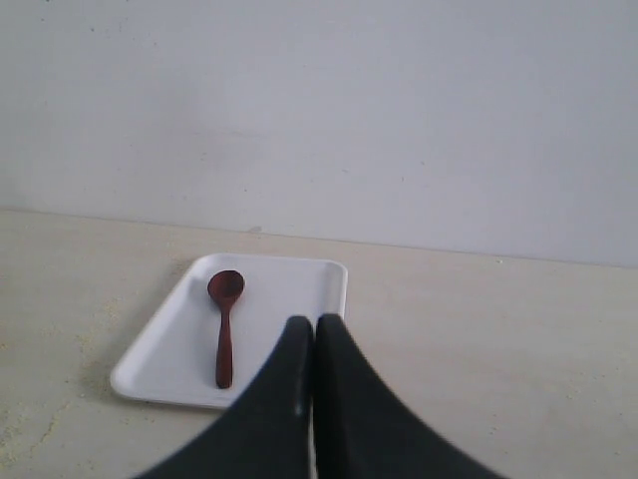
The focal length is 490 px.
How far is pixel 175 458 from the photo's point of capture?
63 mm

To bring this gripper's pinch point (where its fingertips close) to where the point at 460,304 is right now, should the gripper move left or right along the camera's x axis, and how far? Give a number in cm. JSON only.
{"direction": "right", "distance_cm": 16.4}

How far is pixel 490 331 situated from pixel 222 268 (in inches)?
12.74

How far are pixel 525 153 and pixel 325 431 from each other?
59.2cm

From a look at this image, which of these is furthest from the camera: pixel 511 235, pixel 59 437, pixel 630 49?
pixel 511 235

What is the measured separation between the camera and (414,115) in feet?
2.006

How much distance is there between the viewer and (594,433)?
0.391 meters

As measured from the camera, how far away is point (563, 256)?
2.168 ft

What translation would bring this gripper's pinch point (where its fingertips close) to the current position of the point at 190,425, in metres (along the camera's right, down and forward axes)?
(-0.099, 0.132, 0.272)

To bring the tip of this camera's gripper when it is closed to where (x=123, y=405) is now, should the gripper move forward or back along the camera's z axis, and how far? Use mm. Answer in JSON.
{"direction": "forward", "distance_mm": 291}

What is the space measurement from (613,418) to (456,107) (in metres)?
0.363

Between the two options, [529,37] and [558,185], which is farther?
[558,185]

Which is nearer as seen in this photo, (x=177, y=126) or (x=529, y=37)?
(x=529, y=37)

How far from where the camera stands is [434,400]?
42.2 cm

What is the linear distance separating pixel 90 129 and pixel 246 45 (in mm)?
269

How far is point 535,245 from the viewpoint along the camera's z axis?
66.1 centimetres

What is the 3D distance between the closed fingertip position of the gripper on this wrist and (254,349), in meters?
0.375

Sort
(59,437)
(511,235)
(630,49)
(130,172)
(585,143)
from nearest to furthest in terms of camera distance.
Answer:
1. (59,437)
2. (630,49)
3. (585,143)
4. (511,235)
5. (130,172)

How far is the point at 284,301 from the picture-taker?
0.557m

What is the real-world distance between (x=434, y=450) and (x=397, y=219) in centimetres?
62.3

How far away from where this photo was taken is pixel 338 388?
0.083m

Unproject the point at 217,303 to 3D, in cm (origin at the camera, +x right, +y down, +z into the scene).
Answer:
(-10.8, 9.2, 53.6)

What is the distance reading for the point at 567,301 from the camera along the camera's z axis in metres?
0.571

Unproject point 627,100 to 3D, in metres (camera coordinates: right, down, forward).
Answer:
(0.351, -0.134, 0.560)

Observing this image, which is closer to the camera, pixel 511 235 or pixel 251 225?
pixel 511 235

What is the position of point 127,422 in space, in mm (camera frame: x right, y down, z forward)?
(-151, 162, 394)

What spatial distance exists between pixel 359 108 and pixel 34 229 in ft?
1.676
